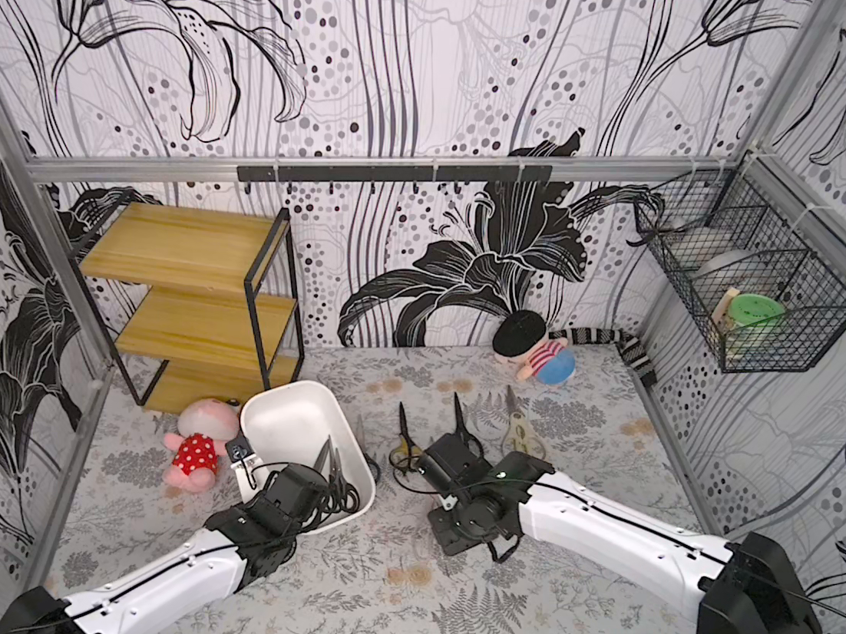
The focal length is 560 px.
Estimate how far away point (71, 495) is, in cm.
102.8
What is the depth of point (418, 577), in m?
0.909
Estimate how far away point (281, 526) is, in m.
0.656
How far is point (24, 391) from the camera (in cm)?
97.8
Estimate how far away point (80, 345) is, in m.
1.183
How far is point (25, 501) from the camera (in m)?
0.984
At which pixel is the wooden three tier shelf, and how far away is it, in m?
(188, 306), 1.068 m
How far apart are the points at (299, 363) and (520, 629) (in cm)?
66.2
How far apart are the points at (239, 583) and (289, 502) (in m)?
0.107
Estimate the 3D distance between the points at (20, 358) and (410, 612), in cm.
77.6
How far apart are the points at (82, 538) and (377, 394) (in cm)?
60.9
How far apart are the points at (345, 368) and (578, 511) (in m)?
0.731
